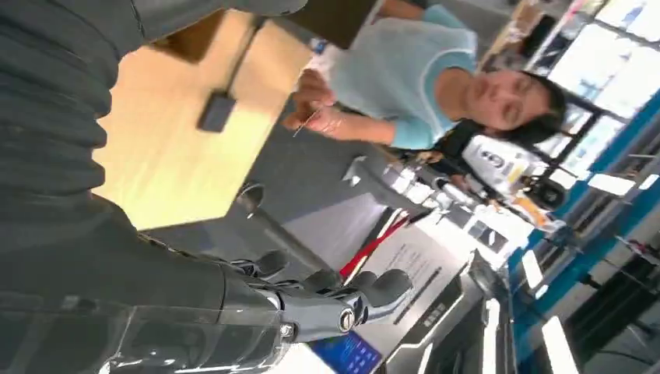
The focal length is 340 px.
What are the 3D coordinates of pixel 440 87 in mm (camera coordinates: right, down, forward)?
(307, -283, 935)

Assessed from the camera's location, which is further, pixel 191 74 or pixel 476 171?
pixel 476 171

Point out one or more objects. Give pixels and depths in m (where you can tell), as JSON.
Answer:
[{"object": "sensor", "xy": [217, 111], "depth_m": 0.568}, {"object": "small tan card", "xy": [305, 122]}]

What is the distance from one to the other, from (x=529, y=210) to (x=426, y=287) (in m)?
4.754

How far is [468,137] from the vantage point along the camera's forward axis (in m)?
1.904

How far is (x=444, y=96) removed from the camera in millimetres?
934

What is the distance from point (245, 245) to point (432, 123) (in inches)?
42.73

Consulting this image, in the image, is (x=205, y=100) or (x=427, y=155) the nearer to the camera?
(x=205, y=100)

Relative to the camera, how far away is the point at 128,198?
0.542 m

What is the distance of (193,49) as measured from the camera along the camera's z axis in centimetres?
33.2

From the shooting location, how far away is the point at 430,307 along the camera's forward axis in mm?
6236

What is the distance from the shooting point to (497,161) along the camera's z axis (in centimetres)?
185.6

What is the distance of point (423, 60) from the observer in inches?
36.44

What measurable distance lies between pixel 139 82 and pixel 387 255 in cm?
635.9

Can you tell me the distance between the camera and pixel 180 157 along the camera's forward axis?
1.902 ft

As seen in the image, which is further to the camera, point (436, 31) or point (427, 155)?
point (427, 155)

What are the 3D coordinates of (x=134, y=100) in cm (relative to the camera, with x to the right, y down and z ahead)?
(-26.5, -12.1, 45.1)

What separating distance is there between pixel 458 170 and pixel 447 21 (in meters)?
1.224
